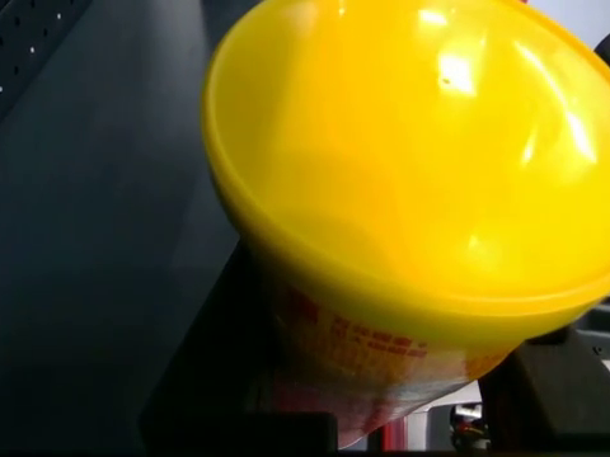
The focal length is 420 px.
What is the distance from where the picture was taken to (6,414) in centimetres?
22.2

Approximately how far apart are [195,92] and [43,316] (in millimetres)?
210

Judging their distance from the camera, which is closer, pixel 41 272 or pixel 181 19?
pixel 41 272

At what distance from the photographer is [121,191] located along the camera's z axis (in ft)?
0.991

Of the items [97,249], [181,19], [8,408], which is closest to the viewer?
[8,408]

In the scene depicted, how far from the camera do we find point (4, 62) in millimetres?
333

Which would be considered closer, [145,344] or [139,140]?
[145,344]

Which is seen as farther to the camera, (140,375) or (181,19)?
(181,19)

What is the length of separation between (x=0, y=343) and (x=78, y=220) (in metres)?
0.085

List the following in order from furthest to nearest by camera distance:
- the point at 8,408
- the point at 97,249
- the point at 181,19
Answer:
1. the point at 181,19
2. the point at 97,249
3. the point at 8,408

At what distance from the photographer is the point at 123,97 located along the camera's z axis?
35.5 centimetres

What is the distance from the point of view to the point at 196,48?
39.7 cm

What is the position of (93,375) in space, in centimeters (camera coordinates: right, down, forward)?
(-11.5, 8.0, 23.4)

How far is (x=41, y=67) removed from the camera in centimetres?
37.0

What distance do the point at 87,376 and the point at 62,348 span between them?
0.88 inches

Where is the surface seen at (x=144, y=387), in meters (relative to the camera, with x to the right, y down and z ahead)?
(-0.087, 0.087, 0.232)

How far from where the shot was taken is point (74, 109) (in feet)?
1.126

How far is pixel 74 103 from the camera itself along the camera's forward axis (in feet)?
1.138

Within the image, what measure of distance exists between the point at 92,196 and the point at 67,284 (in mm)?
68

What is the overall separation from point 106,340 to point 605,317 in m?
0.435

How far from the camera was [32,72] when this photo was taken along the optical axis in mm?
361

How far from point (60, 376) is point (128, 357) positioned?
0.113 ft

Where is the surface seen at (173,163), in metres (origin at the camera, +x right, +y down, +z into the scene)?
(-0.097, -0.048, 0.318)
